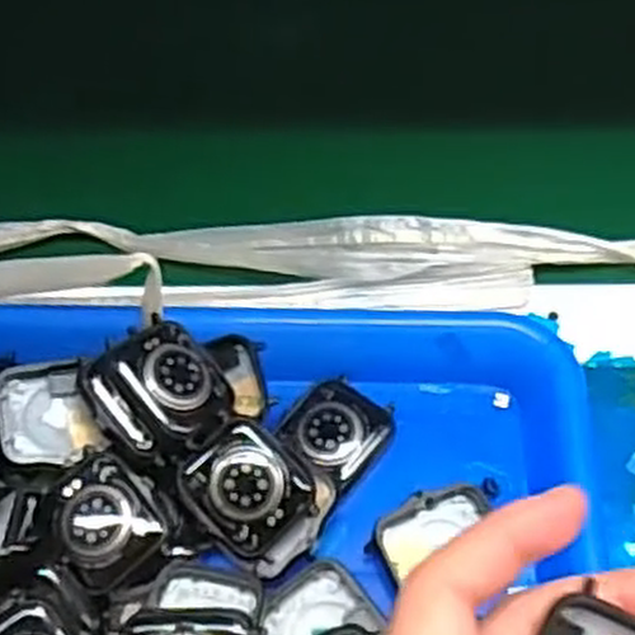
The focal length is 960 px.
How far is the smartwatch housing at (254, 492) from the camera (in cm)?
33.2
